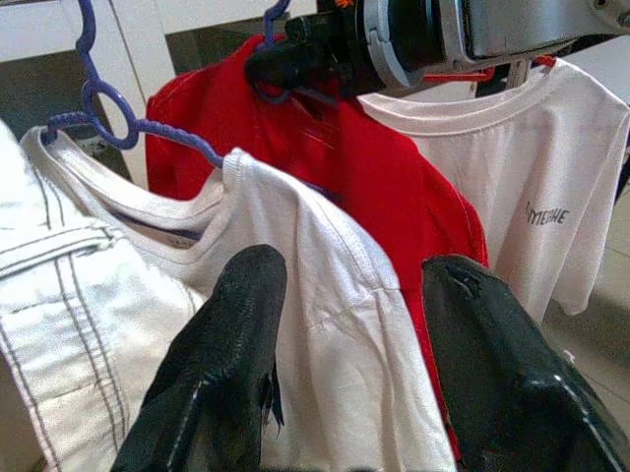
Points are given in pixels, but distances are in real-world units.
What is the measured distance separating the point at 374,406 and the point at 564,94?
326 millimetres

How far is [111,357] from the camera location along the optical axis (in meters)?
0.18

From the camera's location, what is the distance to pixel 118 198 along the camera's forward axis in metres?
0.25

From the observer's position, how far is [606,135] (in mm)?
376

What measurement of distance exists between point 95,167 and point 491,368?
0.26 meters

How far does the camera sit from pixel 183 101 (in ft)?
1.05

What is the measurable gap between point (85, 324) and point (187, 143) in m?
0.11

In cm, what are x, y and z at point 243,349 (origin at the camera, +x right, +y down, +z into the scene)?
(-1.2, 1.9, 6.5)

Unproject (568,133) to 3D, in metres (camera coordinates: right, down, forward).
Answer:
(0.241, -0.100, 0.379)

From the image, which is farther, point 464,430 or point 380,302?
point 380,302

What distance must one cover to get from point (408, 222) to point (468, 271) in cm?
19.1

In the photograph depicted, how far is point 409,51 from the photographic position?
8.21 inches

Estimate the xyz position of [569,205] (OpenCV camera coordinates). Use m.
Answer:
(0.268, -0.033, 0.420)

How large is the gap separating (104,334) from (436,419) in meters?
0.18

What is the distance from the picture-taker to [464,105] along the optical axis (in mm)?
391

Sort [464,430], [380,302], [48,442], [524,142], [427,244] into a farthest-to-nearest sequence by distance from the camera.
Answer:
[524,142]
[427,244]
[380,302]
[48,442]
[464,430]

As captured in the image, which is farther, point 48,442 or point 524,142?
point 524,142

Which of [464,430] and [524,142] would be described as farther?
[524,142]

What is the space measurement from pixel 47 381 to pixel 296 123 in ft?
0.68

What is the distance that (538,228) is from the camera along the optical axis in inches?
17.31

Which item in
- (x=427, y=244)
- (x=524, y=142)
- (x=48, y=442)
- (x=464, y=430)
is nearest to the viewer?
(x=464, y=430)

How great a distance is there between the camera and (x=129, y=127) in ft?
0.75

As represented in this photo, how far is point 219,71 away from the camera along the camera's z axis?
299 millimetres
